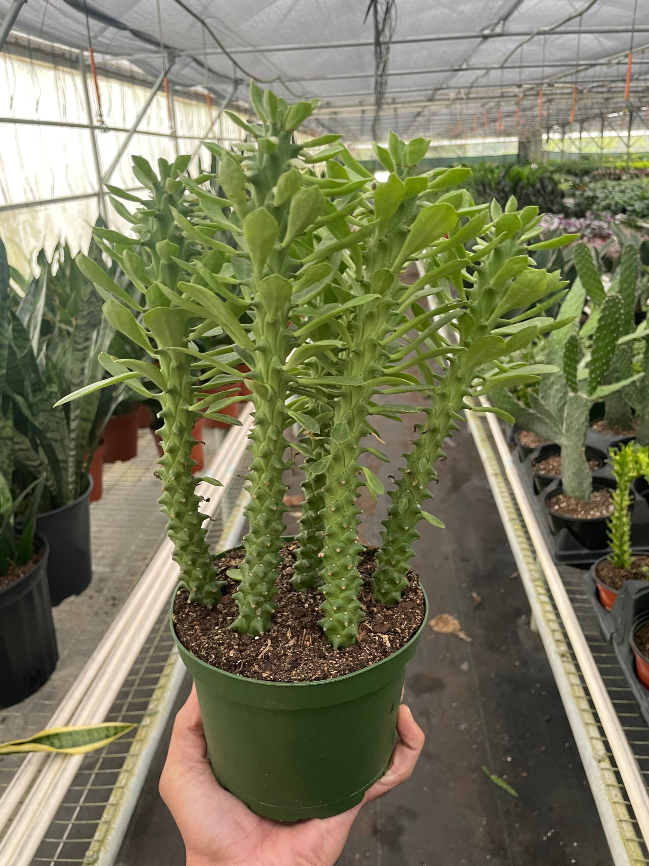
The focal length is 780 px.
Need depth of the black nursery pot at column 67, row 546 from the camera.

130.2 centimeters

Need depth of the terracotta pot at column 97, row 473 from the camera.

159.1 centimeters

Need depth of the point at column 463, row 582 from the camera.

191.5 centimeters

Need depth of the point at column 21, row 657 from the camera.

112.0 centimeters

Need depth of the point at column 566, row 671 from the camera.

115.1 centimeters

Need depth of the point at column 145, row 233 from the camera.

74.9 centimeters

